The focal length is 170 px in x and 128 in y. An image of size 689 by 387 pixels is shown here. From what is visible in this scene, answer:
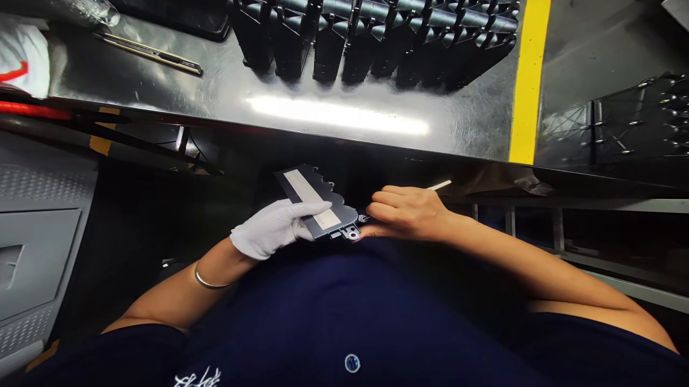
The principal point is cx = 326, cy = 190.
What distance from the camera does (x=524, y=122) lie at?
0.301 m

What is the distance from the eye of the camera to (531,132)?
0.303m

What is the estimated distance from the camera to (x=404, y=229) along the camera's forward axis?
0.189 meters

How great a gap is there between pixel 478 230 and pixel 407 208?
10.1cm

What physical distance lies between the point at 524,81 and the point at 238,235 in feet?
1.895

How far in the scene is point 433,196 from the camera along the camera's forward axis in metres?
0.195

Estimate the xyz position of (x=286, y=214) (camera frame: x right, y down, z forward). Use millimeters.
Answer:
(-47, 37, 198)

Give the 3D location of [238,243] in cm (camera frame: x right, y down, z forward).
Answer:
(-9.9, 7.9, 19.1)

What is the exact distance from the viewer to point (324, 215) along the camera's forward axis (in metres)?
0.217

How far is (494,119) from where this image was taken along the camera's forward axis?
0.296 metres

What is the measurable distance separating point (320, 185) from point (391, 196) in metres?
0.107

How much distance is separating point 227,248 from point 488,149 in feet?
1.475

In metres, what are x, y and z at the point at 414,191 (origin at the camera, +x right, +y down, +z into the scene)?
(0.101, 0.001, 0.194)

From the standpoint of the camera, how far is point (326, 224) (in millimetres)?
206

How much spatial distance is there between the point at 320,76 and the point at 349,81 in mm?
48

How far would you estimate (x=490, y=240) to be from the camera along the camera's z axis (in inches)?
7.74

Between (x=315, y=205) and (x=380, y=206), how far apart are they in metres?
0.078

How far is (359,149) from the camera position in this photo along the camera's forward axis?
2.552ft
